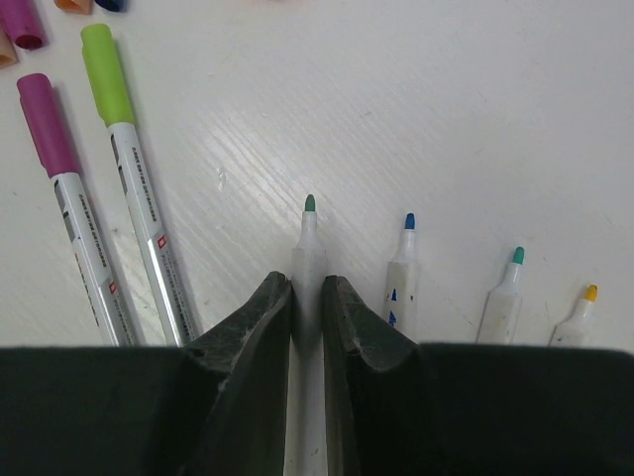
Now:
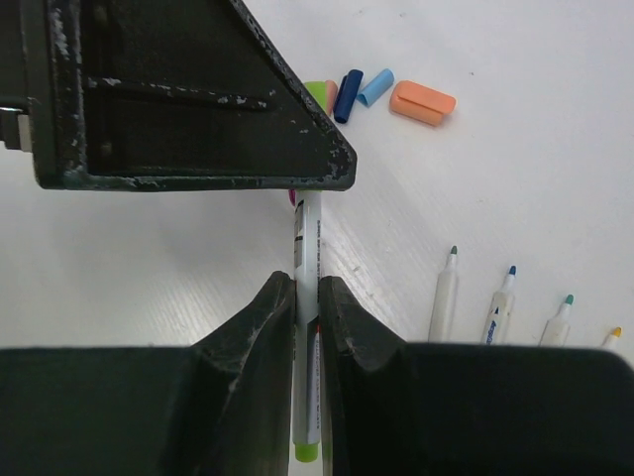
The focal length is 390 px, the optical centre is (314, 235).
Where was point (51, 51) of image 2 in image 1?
moved
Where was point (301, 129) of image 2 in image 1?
moved
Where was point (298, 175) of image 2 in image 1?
moved
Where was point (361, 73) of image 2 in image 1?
out of view
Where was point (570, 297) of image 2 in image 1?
[519, 250]
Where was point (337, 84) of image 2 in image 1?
out of view
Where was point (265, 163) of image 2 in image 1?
moved
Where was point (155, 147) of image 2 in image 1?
moved
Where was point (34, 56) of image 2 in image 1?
out of view
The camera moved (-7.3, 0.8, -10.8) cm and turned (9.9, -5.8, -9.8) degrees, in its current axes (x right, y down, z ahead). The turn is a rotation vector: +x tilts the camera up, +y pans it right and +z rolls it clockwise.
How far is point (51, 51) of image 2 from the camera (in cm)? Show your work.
In image 1: it moved, so can't triangulate
Depth: about 8.0 cm
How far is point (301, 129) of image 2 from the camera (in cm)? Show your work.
In image 1: it moved, so can't triangulate
Depth: about 11.8 cm
